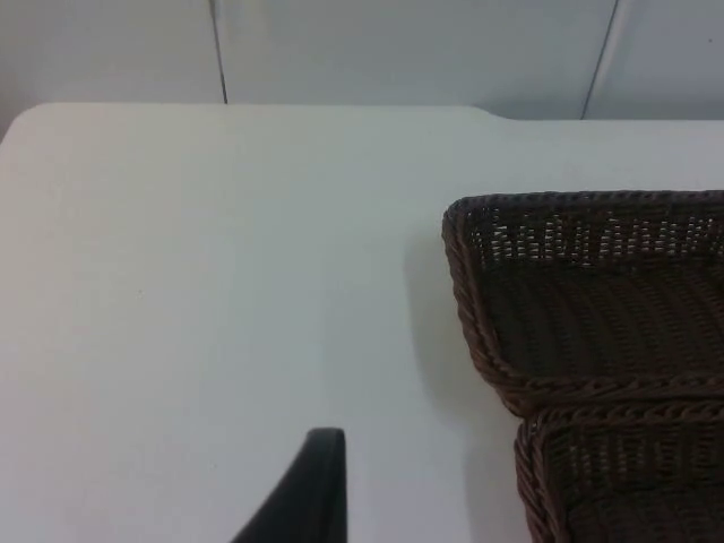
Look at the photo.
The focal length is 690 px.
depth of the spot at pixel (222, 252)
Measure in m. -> 0.589
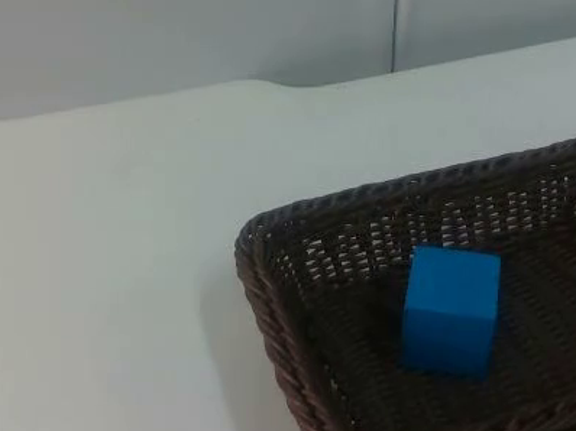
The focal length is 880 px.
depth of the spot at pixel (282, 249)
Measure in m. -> 0.526
